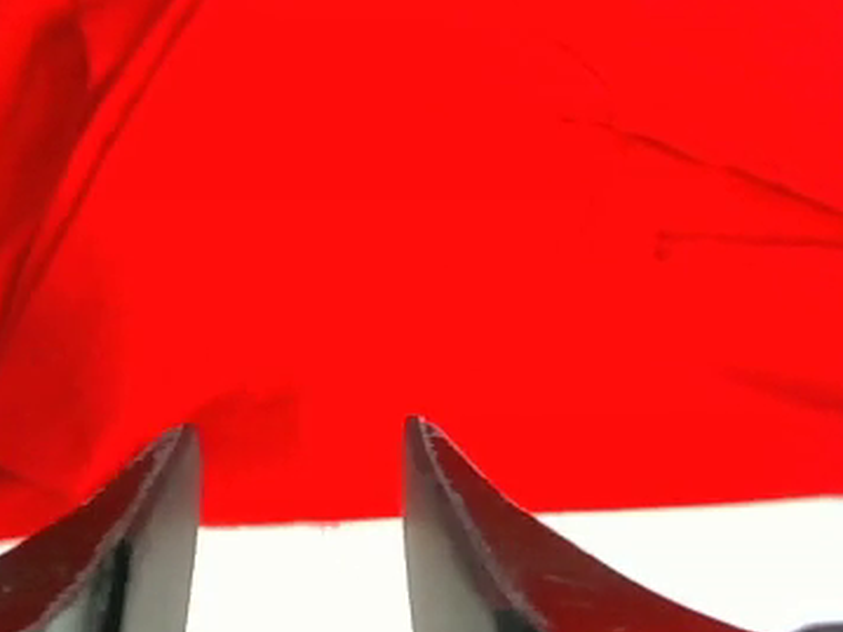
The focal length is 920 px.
What's the left-right separation from the fingertips to the red fabric at (285, 111)? -> Should be 0.004 meters left.
would 0.059 meters of forward travel leave the gripper short of the red fabric at (285, 111)
Yes or no? -> Yes
